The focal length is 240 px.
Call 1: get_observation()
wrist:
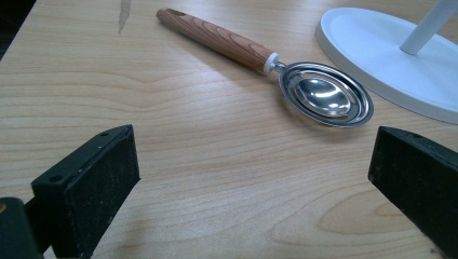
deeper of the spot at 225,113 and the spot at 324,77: The spot at 324,77
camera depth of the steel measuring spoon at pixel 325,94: 176 millimetres
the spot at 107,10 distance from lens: 221 millimetres
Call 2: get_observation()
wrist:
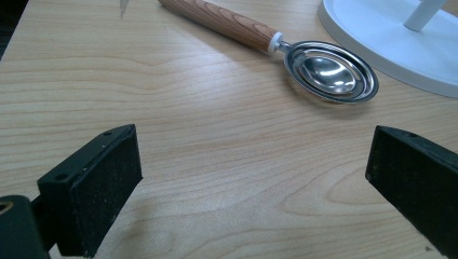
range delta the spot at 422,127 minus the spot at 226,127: 31 millimetres
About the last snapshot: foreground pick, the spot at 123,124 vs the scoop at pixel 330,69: The spot at 123,124
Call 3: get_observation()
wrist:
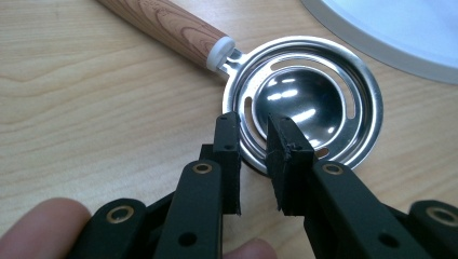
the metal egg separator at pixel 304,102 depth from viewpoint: 116 millimetres
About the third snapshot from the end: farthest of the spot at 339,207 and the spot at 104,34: The spot at 104,34
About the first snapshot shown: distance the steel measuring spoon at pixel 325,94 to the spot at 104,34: 186 millimetres
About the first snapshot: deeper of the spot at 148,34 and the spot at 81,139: The spot at 148,34
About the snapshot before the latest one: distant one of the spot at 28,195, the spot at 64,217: The spot at 28,195
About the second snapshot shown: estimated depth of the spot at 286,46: 188 millimetres
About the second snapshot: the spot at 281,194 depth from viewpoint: 122 millimetres
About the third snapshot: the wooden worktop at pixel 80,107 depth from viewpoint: 114 millimetres
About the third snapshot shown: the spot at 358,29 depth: 150 millimetres
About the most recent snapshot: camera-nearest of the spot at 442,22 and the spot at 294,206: The spot at 294,206
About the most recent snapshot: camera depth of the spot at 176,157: 107 millimetres
